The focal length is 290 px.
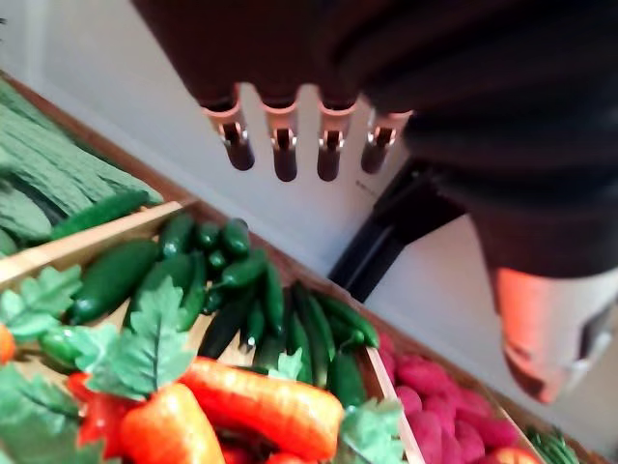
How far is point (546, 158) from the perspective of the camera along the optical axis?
0.209 ft

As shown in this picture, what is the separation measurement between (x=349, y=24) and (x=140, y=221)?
34.8 centimetres

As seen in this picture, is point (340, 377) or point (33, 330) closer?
point (33, 330)

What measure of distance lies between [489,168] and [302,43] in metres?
0.054

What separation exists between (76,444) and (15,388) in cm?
4.5

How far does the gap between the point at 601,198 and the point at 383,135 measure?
105mm

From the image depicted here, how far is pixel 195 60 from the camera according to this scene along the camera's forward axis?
3.03 inches

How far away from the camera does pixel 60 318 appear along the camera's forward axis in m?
0.210

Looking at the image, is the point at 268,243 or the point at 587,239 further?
the point at 268,243

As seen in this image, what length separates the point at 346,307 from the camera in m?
0.470

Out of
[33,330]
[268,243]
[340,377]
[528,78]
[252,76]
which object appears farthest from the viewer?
[268,243]

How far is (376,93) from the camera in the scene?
0.254ft

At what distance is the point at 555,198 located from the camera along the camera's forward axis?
7.0 cm

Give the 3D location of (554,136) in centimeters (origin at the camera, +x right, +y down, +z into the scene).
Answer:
(4.9, -2.1, 6.0)

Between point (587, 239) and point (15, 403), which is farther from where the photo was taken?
point (15, 403)

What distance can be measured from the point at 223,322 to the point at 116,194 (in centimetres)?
19.7

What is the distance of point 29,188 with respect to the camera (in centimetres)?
29.2

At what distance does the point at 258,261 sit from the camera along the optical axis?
1.337 feet

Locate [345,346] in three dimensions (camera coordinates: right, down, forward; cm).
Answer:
(4.0, 14.9, 41.4)

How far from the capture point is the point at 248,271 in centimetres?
37.1

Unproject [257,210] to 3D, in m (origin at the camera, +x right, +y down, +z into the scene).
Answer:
(-0.131, -0.067, 0.636)

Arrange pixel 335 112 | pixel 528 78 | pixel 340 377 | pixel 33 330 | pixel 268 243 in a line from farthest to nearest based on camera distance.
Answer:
pixel 268 243 > pixel 340 377 > pixel 33 330 > pixel 335 112 > pixel 528 78

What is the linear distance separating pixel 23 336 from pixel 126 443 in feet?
0.337
